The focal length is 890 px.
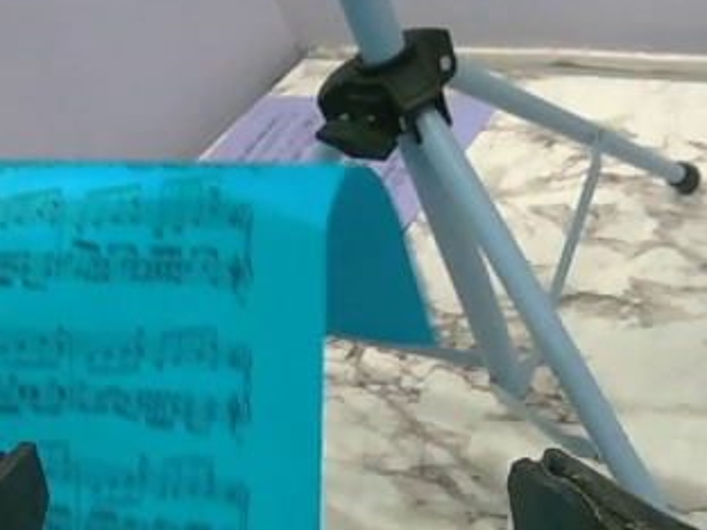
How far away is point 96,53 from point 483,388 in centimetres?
55.1

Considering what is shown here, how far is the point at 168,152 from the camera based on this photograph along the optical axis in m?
0.970

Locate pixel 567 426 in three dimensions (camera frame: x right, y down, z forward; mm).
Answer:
(125, 95, 517)

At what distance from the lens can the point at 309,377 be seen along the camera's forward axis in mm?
233

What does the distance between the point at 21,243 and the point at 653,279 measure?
0.431 m

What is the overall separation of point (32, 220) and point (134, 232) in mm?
36

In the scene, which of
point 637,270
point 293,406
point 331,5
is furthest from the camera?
point 331,5

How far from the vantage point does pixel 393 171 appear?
783 millimetres

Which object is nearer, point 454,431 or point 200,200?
point 200,200

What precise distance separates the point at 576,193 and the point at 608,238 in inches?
2.38

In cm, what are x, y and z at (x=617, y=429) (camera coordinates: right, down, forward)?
(10.5, 6.6, 35.3)

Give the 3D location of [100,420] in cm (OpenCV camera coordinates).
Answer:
(-7.2, 4.4, 24.8)

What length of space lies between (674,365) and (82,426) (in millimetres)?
382

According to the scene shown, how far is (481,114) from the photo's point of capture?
80.0cm

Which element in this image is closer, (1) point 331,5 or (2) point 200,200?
(2) point 200,200

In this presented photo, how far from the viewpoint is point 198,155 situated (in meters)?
0.998

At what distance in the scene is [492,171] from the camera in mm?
731

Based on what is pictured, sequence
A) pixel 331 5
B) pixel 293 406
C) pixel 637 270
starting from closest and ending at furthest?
1. pixel 293 406
2. pixel 637 270
3. pixel 331 5

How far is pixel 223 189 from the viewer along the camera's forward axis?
247 millimetres

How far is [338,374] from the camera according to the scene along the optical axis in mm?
620

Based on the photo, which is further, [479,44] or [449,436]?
[479,44]

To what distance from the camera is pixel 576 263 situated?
2.029 ft

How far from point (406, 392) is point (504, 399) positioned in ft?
0.298
